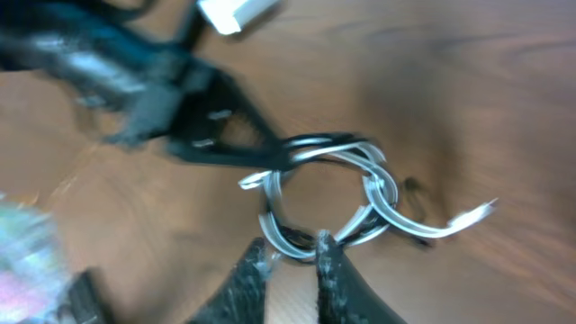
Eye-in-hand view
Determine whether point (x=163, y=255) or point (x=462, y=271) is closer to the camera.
point (x=462, y=271)
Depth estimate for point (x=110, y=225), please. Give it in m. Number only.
0.62
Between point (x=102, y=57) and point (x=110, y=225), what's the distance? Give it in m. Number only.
0.56
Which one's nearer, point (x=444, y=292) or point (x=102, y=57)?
point (x=102, y=57)
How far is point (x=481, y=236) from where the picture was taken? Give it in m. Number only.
0.29
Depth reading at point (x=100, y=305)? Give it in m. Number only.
0.50
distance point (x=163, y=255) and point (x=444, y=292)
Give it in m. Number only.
0.43
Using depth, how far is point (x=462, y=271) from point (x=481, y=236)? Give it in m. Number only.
0.04
